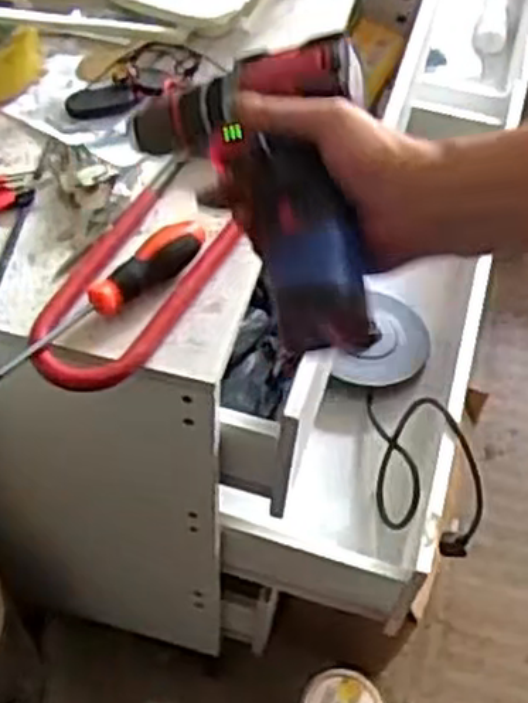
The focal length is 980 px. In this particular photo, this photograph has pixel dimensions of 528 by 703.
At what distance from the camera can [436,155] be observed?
0.530 meters

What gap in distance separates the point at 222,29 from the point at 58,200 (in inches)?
9.29

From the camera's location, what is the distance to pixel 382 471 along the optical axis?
3.440ft

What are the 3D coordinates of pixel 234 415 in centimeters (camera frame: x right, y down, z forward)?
(-2.4, 5.1, 77.4)

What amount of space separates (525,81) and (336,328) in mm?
833

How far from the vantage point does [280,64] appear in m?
0.586

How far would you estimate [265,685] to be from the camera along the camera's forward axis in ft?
4.218

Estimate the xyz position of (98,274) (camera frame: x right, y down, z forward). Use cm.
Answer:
(-12.4, -5.7, 72.1)

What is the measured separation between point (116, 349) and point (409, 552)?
0.415m

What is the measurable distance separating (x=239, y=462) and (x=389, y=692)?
59.6 cm

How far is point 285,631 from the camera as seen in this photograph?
1.286m

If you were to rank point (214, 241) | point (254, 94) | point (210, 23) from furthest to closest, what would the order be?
point (210, 23) > point (214, 241) > point (254, 94)

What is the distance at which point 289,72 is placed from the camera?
58.1 centimetres

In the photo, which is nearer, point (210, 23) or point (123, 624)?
point (210, 23)

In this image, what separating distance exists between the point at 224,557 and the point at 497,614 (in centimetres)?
52.2

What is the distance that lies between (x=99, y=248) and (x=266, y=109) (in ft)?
0.713

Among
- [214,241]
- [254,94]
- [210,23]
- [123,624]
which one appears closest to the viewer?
[254,94]

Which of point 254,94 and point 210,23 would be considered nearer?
point 254,94

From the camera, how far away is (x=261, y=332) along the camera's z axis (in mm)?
886

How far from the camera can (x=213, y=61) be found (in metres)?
0.871

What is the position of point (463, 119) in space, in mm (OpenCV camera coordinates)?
(249, -292, 1257)

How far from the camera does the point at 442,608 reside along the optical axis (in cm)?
133.0
